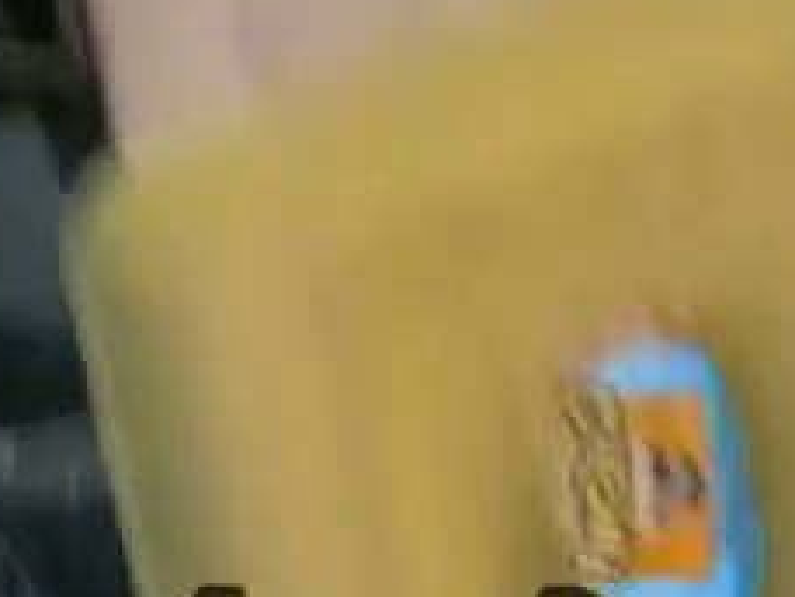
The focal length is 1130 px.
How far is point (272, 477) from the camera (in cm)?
25.8
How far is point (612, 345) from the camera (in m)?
0.205
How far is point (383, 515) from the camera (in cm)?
24.1
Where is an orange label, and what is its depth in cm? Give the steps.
Pixel: (664, 414)
Opposite edges: (669, 396), (677, 576)
Apparent span = √((677 - 669)² + (576 - 396)²) = 180 px
Actual span ≈ 3.0 cm
Distance from the camera = focal length × actual span / apparent span = 1130 × 3.0 / 180 = 18.8 cm
